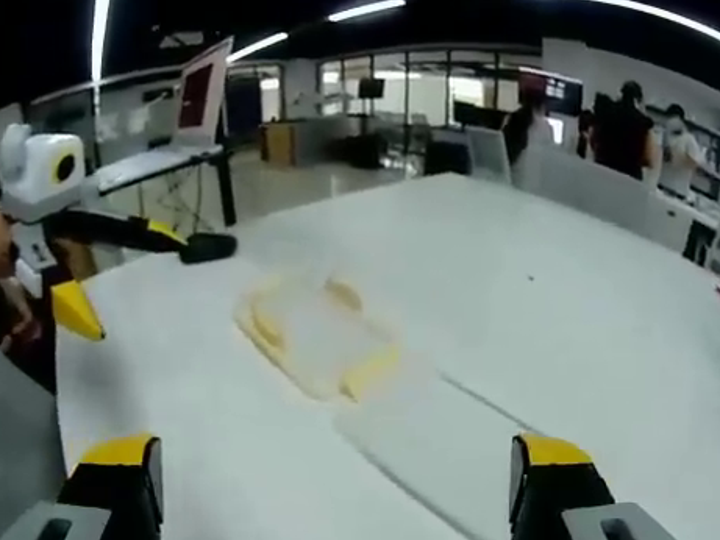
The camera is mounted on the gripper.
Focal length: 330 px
camera-to-container @ <319, 333> distance: 1.1 feet
farther from lens, the spot at <253, 478> or the spot at <399, 83>: The spot at <399, 83>
greater camera distance (the spot at <563, 80>, the spot at <466, 78>): The spot at <466, 78>
camera-to-spot at <569, 258> distance: 1.8 feet
closest to lens, the spot at <360, 124> or the spot at <589, 344>: The spot at <589, 344>
